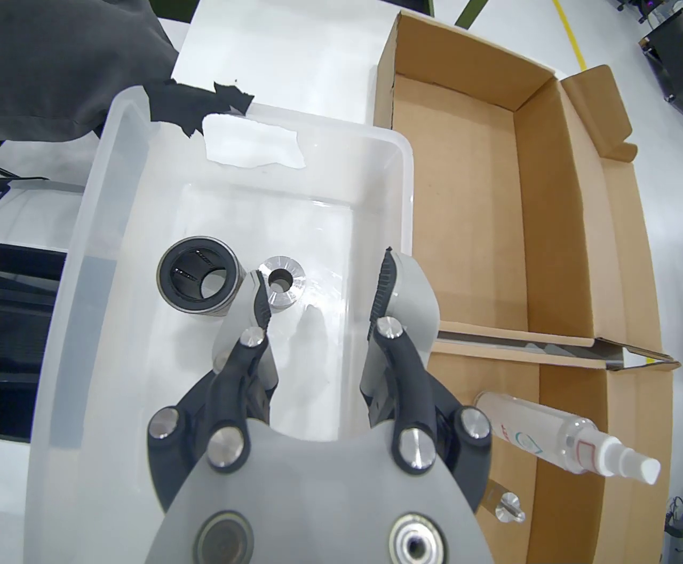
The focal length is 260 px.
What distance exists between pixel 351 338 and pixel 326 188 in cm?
14.5

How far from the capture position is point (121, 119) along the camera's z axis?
0.149m

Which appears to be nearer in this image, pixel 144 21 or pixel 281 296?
pixel 281 296

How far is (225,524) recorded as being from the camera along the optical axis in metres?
0.045

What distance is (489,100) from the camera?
1.074 feet

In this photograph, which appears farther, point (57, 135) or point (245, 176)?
point (57, 135)

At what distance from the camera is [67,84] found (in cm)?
25.3

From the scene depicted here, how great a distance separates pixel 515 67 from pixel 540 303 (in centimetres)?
28.0

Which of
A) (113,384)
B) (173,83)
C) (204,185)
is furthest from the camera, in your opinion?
(204,185)

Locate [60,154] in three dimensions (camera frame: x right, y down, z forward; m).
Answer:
(-0.842, -0.368, 0.734)

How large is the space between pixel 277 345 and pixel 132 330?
12.2cm

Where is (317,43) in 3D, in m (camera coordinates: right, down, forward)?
(-0.018, -0.286, 0.305)

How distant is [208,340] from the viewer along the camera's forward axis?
22.2 centimetres

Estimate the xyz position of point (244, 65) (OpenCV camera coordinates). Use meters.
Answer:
(-0.100, -0.237, 0.281)

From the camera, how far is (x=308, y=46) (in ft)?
0.989

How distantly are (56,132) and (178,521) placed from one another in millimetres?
481

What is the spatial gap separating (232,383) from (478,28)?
2.059 meters

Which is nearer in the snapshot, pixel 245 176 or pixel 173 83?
pixel 173 83

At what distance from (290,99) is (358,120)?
0.268 ft

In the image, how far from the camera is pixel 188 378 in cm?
21.4

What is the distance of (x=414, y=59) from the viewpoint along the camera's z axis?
291mm

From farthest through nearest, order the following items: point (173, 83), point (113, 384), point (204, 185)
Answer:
point (204, 185) > point (113, 384) > point (173, 83)

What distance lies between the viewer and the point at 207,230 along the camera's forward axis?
239 mm
